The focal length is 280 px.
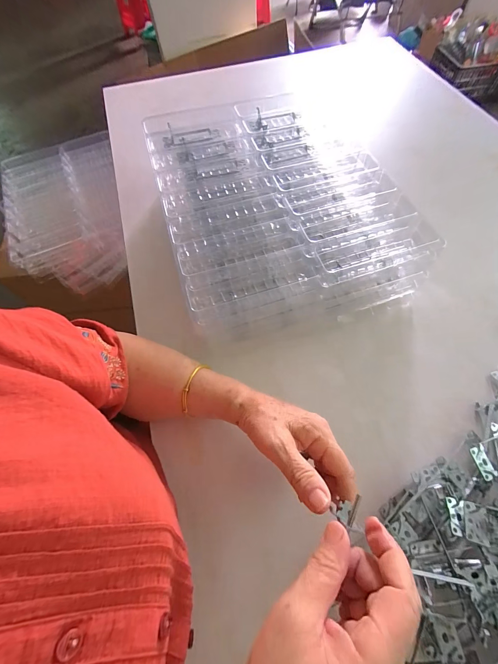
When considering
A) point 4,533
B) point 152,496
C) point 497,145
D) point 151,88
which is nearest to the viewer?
point 4,533

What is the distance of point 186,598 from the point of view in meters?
0.270

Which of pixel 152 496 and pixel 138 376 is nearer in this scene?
pixel 152 496

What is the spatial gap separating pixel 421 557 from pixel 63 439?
35.6 cm

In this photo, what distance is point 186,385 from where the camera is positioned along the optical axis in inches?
13.41

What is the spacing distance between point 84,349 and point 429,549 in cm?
40.8

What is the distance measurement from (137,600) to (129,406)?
0.688 feet

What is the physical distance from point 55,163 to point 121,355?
81.6 centimetres

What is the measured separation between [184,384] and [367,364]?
0.262 metres

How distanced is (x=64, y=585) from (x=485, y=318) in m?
0.556

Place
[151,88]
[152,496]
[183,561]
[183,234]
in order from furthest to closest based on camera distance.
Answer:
[151,88] > [183,234] > [183,561] > [152,496]

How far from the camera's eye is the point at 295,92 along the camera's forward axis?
0.887 meters

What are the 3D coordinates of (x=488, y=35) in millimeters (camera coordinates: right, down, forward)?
(1278, -1586, 1362)

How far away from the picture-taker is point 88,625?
0.175 meters

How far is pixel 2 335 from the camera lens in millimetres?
220

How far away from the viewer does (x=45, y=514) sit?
0.562 ft

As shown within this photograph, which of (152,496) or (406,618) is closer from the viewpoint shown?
(406,618)

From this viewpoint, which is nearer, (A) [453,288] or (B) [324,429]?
(B) [324,429]

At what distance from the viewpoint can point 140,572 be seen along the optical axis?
0.647ft

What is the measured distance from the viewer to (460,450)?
349 millimetres

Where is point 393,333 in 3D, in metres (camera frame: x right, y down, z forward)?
(0.225, 0.001, 0.428)

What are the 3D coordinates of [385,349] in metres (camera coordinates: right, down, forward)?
(0.209, 0.024, 0.421)

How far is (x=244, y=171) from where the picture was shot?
46.2 centimetres
